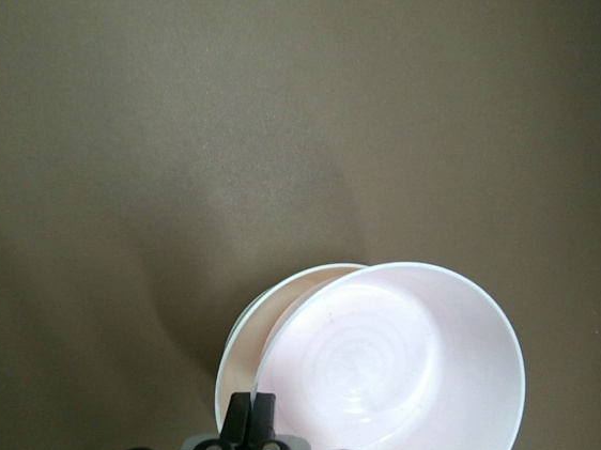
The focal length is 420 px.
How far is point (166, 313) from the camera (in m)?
0.227
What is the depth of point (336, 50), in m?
0.226
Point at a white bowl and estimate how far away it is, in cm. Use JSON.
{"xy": [395, 368], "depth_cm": 20.5}
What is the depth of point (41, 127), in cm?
20.6
